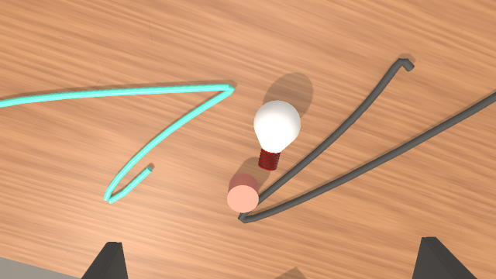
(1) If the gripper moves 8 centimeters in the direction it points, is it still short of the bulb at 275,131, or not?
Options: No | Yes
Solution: Yes
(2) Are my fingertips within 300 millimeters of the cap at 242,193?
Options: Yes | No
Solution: Yes
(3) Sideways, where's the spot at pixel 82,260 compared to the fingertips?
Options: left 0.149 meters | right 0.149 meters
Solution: left 0.149 meters
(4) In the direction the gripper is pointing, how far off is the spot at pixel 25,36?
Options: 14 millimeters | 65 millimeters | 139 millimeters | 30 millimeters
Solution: 139 millimeters
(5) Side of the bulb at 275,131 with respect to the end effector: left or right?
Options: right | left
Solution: right
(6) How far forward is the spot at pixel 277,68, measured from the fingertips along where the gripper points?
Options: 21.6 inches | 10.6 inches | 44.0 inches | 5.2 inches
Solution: 5.2 inches
